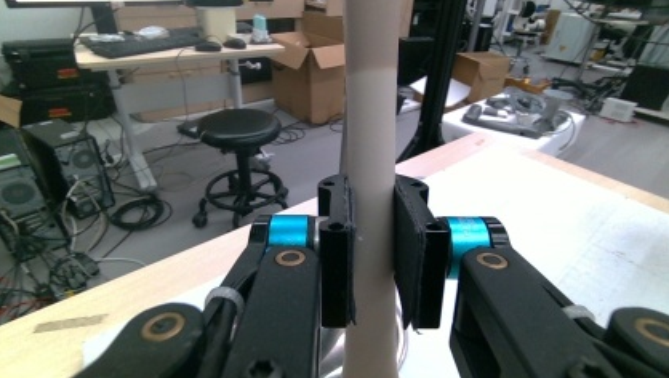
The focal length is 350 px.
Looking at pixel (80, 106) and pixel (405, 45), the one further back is pixel (405, 45).
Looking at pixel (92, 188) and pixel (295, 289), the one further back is pixel (92, 188).
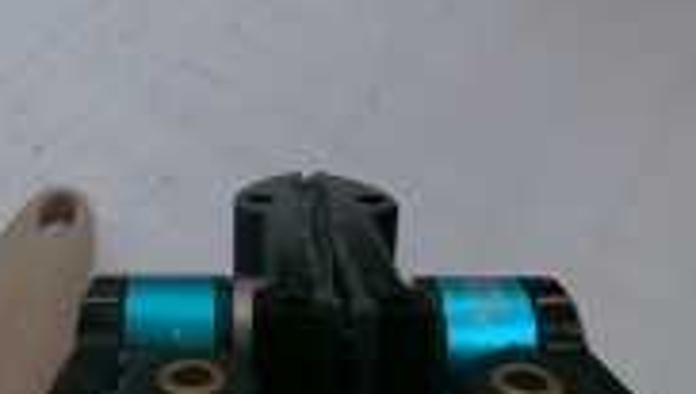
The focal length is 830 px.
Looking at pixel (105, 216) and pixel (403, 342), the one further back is pixel (105, 216).
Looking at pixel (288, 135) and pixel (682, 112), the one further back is pixel (682, 112).
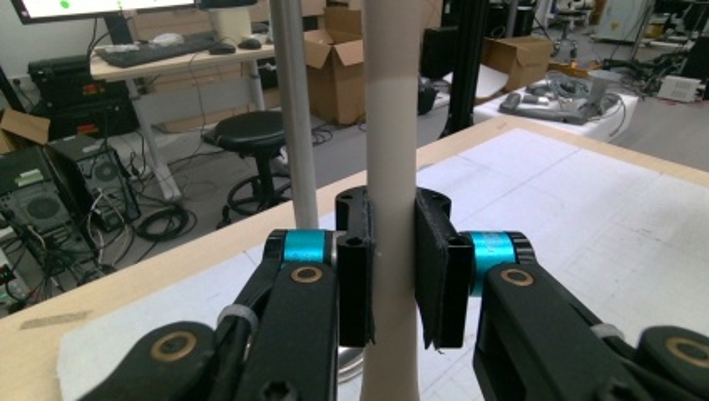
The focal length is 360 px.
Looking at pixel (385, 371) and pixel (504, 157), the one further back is pixel (504, 157).
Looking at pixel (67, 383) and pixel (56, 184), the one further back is pixel (56, 184).
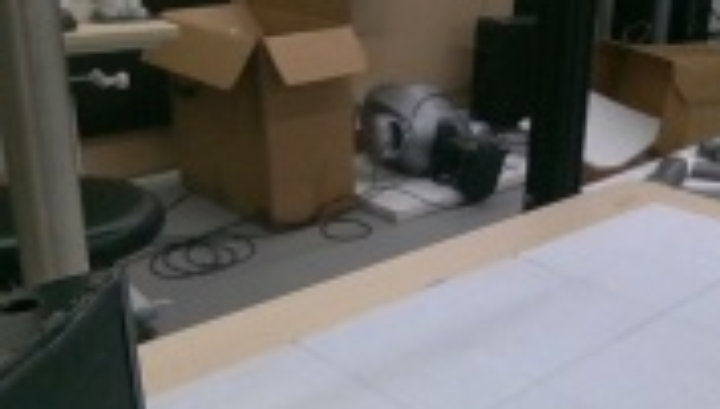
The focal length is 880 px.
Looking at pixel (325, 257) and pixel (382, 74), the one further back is pixel (382, 74).
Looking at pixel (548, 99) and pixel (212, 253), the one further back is pixel (212, 253).
